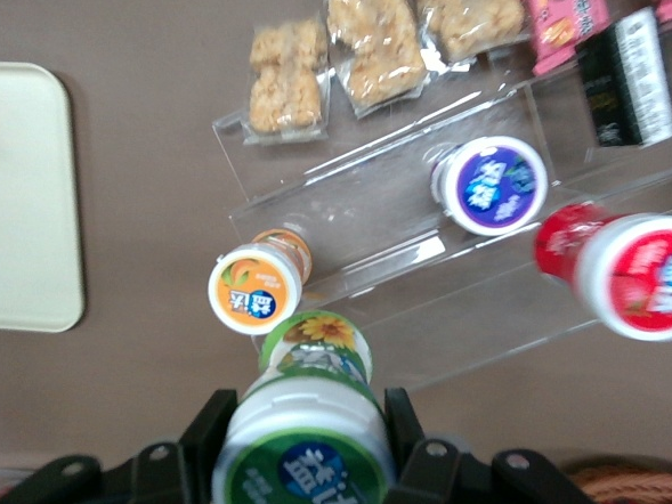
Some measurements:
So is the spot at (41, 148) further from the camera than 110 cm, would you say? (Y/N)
N
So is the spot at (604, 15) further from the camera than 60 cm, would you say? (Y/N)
N
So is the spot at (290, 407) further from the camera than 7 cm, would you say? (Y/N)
Y
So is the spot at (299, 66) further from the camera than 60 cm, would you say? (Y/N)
N
